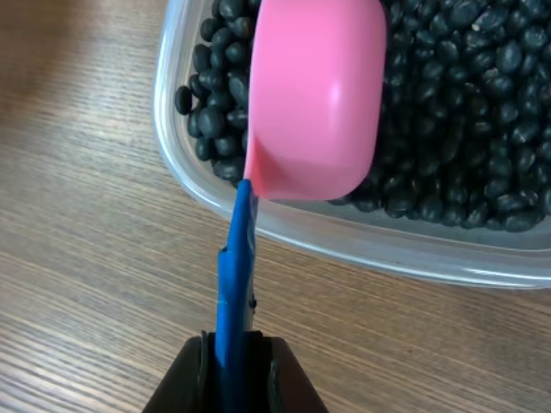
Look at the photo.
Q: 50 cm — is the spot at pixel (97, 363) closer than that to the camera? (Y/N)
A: Y
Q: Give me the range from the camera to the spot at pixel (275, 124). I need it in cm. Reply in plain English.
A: About 12.4 cm from the camera.
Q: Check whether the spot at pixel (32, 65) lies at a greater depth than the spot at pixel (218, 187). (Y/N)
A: Y
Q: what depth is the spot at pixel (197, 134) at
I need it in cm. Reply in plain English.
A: Somewhere near 14.2 cm.
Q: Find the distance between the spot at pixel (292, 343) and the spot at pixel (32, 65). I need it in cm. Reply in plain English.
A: Looks like 21.9 cm.
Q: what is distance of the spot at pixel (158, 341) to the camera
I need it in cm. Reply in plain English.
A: Its depth is about 22.6 cm.
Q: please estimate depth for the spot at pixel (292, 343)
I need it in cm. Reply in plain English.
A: Estimated at 21.1 cm.
